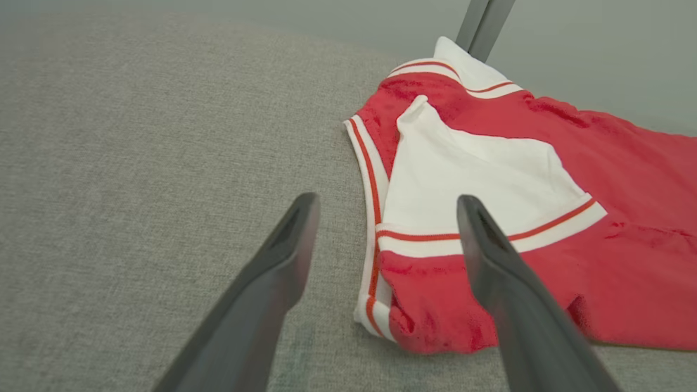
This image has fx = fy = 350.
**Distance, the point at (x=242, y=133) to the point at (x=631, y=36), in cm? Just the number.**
76

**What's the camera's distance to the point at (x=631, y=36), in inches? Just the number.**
23

